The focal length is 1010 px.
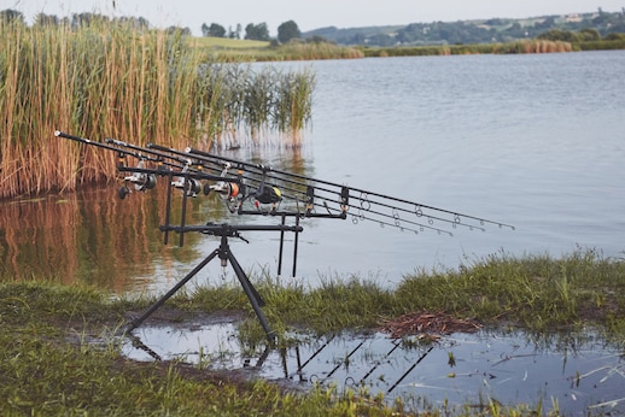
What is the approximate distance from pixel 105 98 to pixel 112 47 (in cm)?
87

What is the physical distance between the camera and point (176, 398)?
5.25 m

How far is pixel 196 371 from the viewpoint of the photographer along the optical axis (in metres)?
6.20

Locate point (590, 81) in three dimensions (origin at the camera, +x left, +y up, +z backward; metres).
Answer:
(-11.82, 5.41, -43.23)

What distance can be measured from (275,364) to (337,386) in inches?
26.4

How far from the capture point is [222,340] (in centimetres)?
712

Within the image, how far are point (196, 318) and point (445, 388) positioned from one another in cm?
233

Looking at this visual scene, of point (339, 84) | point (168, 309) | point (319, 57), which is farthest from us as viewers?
point (319, 57)

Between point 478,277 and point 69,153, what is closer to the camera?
point 478,277

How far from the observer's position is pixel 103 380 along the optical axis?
218 inches

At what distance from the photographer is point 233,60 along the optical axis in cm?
2308

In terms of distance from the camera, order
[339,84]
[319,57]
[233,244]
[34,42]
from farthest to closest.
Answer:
[319,57]
[339,84]
[34,42]
[233,244]

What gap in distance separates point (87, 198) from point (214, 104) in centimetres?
411

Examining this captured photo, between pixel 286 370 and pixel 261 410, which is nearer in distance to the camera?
pixel 261 410

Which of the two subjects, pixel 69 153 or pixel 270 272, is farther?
pixel 69 153

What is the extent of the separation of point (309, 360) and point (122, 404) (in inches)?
70.9

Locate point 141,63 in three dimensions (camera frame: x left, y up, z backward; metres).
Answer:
(2.74, 2.33, -16.23)

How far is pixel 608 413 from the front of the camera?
5.59 metres

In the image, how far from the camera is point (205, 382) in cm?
586

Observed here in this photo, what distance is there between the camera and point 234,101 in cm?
2157

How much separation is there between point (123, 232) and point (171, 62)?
5093 mm

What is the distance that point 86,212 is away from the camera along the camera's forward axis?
47.6 ft

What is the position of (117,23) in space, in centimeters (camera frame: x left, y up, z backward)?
(320, 304, -1659)
